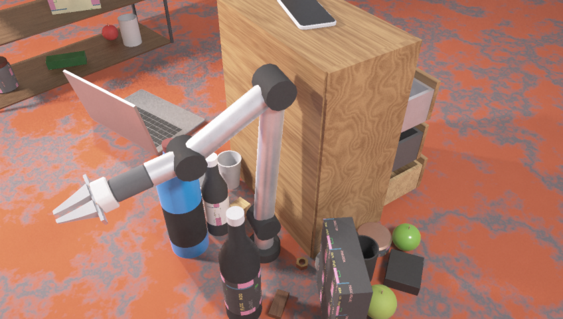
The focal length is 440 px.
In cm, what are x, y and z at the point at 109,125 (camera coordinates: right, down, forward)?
(-53.4, -10.4, 136.1)

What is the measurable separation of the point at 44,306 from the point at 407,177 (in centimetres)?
88.4

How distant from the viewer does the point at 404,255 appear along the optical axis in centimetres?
99.4

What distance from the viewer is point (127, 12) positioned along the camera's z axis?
2056 mm

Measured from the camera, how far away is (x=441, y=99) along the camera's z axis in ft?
5.000

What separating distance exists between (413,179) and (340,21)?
492mm

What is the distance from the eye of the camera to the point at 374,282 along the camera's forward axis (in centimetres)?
97.7

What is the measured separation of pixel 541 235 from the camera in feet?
3.536

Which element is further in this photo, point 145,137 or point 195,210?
point 145,137

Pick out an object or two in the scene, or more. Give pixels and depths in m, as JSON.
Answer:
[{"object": "box", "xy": [342, 272], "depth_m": 0.744}, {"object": "laptop", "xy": [129, 118], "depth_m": 1.214}, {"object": "cup", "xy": [230, 171], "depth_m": 1.137}, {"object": "block", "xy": [278, 304], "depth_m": 0.918}]

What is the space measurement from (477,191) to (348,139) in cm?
55.5

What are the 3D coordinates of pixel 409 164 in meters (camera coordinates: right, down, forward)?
(0.335, 0.013, 1.153)

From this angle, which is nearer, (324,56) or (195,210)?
(324,56)

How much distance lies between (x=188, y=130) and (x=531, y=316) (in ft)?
3.333

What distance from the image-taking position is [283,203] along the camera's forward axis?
3.413ft

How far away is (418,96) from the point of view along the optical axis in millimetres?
930

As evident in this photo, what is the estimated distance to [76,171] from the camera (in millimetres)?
1239

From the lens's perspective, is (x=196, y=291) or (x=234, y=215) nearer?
(x=234, y=215)
